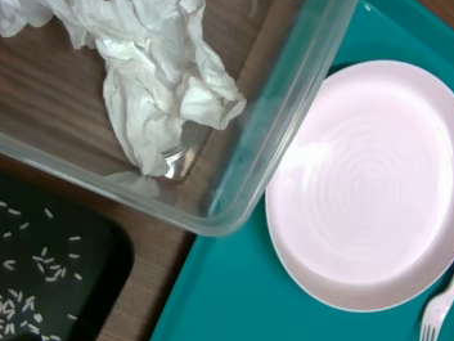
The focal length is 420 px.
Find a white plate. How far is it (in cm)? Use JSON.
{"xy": [373, 187], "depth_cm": 32.7}
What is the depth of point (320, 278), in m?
0.325
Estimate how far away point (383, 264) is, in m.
0.342
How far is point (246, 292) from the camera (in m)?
0.312
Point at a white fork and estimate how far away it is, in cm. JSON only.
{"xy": [440, 305], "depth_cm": 36.3}
